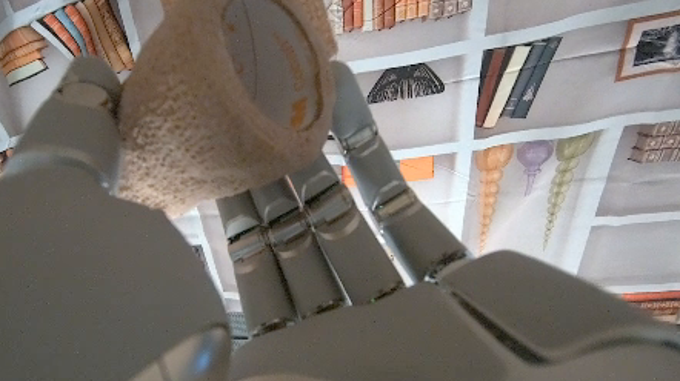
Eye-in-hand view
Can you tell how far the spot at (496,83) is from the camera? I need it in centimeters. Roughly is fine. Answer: 57cm
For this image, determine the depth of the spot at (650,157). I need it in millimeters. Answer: 630mm
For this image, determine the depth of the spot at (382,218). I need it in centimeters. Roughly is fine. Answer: 13cm
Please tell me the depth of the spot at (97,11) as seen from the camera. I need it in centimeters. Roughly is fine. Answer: 49cm
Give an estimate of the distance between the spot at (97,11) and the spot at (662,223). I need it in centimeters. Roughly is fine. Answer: 97cm
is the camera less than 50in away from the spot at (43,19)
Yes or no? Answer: yes
